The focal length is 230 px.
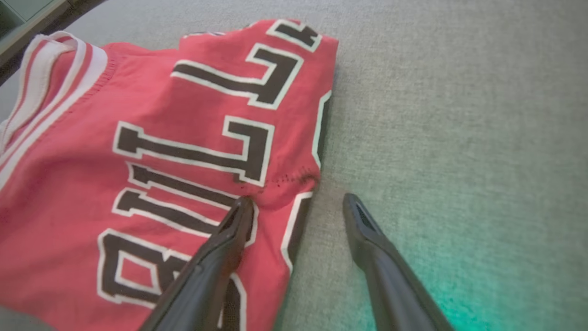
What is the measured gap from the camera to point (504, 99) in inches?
3.55

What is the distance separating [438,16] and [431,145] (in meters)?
0.08

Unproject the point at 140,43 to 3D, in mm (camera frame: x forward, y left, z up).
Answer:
(198, 139, 126)

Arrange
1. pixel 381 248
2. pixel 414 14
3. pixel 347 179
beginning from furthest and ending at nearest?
pixel 414 14
pixel 347 179
pixel 381 248

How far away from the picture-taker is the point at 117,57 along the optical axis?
0.13 m

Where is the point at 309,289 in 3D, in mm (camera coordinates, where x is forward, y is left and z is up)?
(86, -6, -40)

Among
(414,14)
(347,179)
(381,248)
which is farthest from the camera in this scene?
(414,14)

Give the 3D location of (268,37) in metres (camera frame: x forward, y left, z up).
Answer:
(0.109, 0.013, 0.071)

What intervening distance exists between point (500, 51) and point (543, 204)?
0.242 feet

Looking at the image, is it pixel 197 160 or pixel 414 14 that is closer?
pixel 197 160

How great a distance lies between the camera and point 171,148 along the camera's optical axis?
0.325ft

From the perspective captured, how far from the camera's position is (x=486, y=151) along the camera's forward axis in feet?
0.28

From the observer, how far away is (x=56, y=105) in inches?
4.41

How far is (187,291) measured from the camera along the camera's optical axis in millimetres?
61

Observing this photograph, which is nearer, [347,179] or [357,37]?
[347,179]

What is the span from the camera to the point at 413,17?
123 millimetres

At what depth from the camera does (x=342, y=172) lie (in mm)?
98

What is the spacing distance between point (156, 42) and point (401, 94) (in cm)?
20.4

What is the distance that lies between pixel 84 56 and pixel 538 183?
220 millimetres

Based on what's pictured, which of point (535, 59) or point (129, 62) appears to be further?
point (129, 62)

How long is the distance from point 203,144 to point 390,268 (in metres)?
0.09

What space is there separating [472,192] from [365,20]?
0.11 m

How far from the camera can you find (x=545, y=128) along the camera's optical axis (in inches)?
3.22
